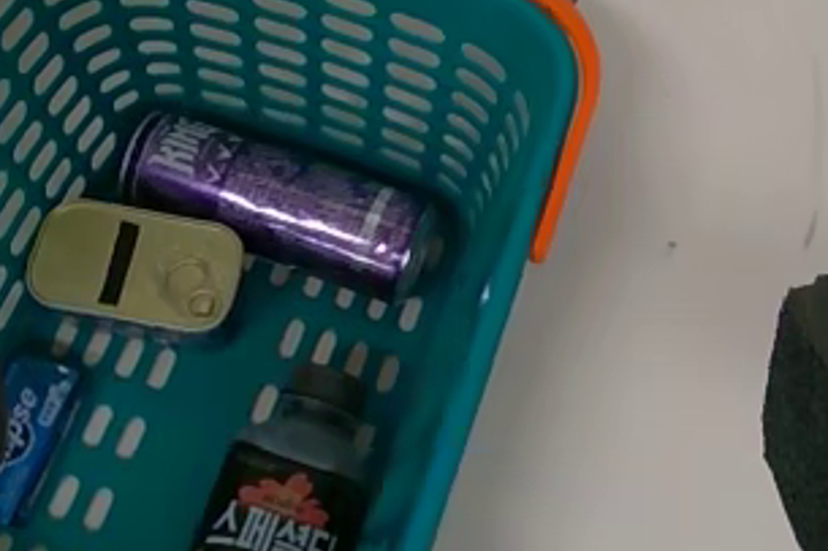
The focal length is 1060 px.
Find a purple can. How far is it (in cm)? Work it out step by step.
Pixel: (280, 199)
Edges: (133, 155), (424, 252)
Size in pixels = sqrt((424 - 133)^2 + (252 - 155)^2) = 307 px
Actual size: about 15.3 cm
Depth = focal length * actual size / size in pixels = 1060 * 15.3 / 307 = 52.8 cm
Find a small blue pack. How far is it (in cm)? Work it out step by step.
Pixel: (28, 432)
Edges: (5, 524), (46, 361)
Size in pixels = sqrt((46 - 5)^2 + (524 - 361)^2) = 168 px
Actual size: about 7.7 cm
Depth = focal length * actual size / size in pixels = 1060 * 7.7 / 168 = 48.6 cm
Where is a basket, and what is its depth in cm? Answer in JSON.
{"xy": [528, 218], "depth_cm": 37.3}
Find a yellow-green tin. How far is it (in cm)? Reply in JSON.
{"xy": [134, 267], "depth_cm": 51.4}
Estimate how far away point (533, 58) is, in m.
0.43
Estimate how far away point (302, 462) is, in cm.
46.5
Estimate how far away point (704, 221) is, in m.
0.45
